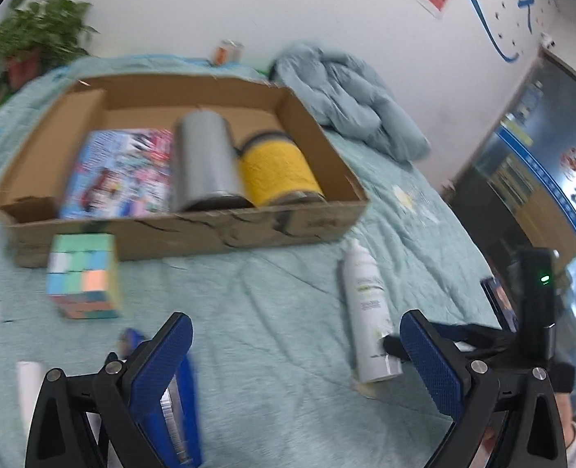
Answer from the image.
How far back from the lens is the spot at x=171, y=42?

Somewhere near 64.6 cm.

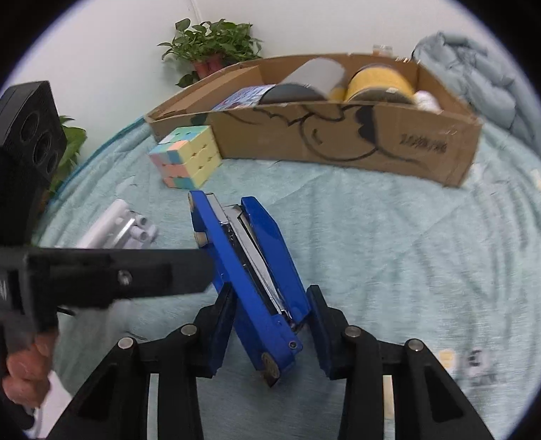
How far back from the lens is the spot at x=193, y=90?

Somewhere near 36.1 cm.

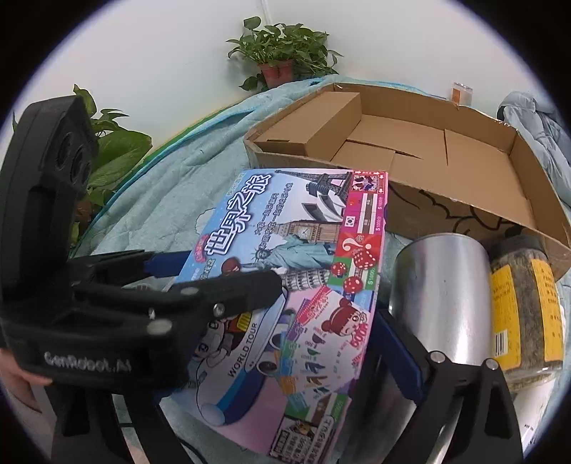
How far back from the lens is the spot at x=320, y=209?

Somewhere near 13.7 cm.

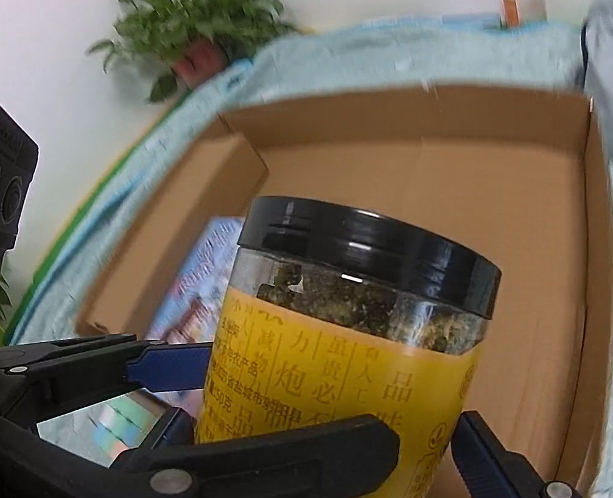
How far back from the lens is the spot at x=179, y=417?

Somewhere near 9.4 cm.

